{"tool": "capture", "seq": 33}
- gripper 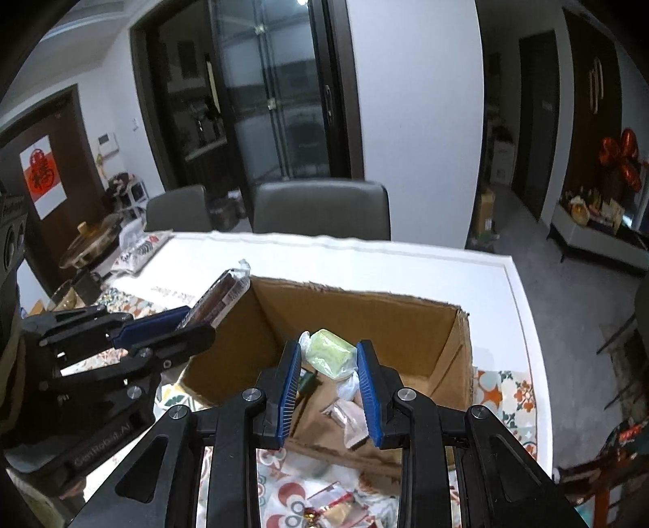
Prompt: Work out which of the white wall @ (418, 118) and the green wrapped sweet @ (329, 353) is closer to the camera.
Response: the green wrapped sweet

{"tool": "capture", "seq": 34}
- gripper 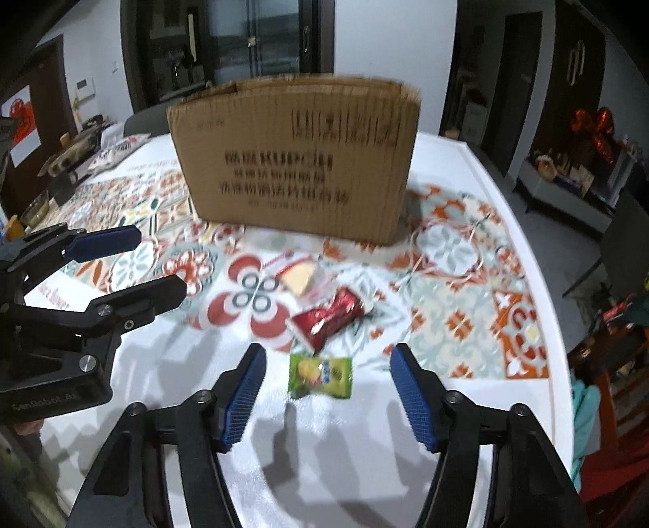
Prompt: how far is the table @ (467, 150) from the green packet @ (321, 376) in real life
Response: Somewhere around 597 mm.

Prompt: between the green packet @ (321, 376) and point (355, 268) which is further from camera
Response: point (355, 268)

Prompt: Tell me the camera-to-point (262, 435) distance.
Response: Approximately 143 mm.

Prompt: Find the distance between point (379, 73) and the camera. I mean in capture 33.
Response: 821 mm.

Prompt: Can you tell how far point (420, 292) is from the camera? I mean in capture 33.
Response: 432 mm from the camera.

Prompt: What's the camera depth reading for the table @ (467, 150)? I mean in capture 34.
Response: About 477 mm from the camera.

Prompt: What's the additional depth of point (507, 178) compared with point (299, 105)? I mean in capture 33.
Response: 1336 mm more distance.

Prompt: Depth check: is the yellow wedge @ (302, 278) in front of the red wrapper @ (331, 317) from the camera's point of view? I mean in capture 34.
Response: no

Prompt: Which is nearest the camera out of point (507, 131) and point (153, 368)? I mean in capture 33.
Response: Going with point (153, 368).

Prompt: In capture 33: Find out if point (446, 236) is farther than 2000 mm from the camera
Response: no

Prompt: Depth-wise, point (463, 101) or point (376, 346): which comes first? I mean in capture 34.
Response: Point (376, 346), I think.

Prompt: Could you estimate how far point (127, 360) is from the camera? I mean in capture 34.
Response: Maybe 167 mm.

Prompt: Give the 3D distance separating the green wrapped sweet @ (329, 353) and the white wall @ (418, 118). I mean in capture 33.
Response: I'd say 1191 mm.

